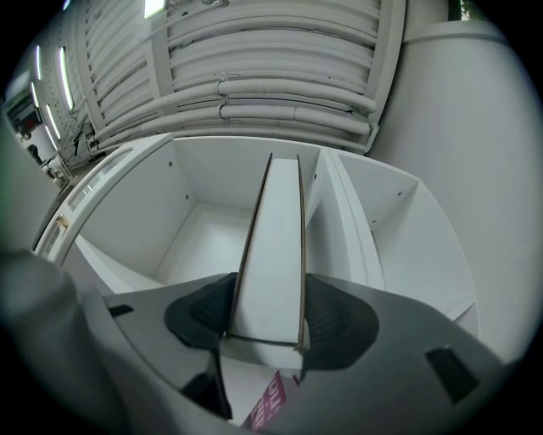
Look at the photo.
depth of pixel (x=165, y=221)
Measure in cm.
31.0 cm

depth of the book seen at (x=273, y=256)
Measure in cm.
9.5 cm

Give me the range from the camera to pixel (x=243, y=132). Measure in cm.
79.4 cm

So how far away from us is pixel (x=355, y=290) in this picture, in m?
0.052 m

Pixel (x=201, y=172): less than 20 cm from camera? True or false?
False

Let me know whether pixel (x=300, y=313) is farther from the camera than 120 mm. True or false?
False

